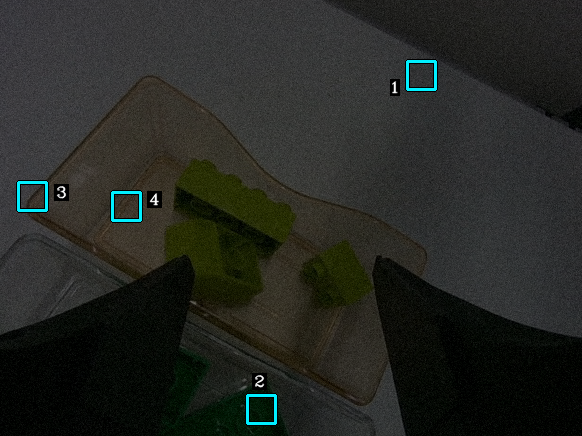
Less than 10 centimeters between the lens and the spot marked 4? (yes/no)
No
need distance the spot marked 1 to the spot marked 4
25.0 centimeters
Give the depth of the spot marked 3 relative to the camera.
14.0 centimeters
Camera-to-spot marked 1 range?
30.5 centimeters
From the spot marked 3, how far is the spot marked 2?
14.3 centimeters
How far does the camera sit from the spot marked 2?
19.0 centimeters
